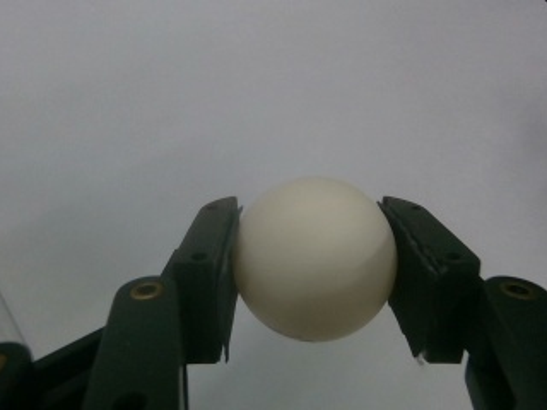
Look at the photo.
Q1. Not the pixel distance, the real one: how far is the point at <164, 118> from the white ball at <313, 257>?
A1. Somewhere around 7.2 inches.

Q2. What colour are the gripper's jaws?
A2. The gripper's jaws are black or very dark grey.

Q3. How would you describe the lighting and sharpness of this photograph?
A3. The photograph is dimly lit and somewhat soft and grainy.

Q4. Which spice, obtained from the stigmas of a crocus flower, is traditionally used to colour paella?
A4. Saffron

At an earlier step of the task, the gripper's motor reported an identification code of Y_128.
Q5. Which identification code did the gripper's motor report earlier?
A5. The gripper's motor reported the identification code Y_128.

Q6. Which is further into the scene, the white ball at <313, 257> or the point at <238, 137>?
A6. The point at <238, 137> is farther.

Q7. Along the viewing direction, how far away is the point at <202, 356>?
A7. About 3.1 inches.

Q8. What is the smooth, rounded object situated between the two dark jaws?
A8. It appears to be a plain ball.

